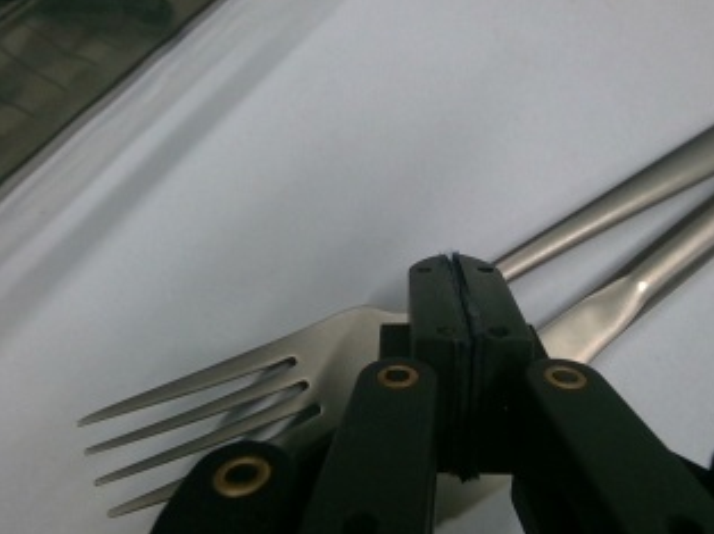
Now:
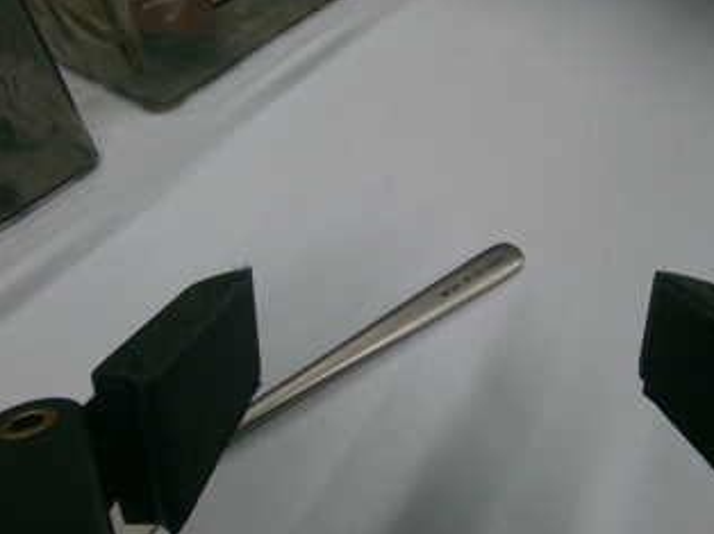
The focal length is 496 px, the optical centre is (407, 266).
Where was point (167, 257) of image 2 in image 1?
[351, 83]
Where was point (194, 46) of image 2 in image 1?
out of view
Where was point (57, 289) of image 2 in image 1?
[237, 122]
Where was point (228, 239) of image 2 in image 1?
[418, 61]
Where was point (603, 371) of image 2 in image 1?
out of view
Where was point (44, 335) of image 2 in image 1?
[235, 173]
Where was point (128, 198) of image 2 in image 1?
[290, 15]
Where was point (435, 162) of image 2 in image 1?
out of view
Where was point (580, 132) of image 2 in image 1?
out of view
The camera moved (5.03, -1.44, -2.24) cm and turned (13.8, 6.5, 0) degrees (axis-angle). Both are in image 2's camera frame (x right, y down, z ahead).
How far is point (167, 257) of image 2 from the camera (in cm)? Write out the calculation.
Match in image 1: (351, 83)
Lens distortion: small
With the camera's turn undone = (351, 83) rotated by (-13.8, -6.5, 0) degrees = (298, 208)
Disparity in x = 298 - 167 = 131 px
Pixels from centre = 298 - 407 = -109 px
Depth = (focal length * move right - pixels from centre * move ahead) / disparity = (496 * 5.03 - (-109) * (-2.24)) / 131 = (2494.88 - 244.16) / 131 = 2250.72 / 131 = 17.2 cm
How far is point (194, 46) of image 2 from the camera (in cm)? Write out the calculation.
Match in image 1: out of view, so can't triangulate
Depth by eye: about 20.9 cm
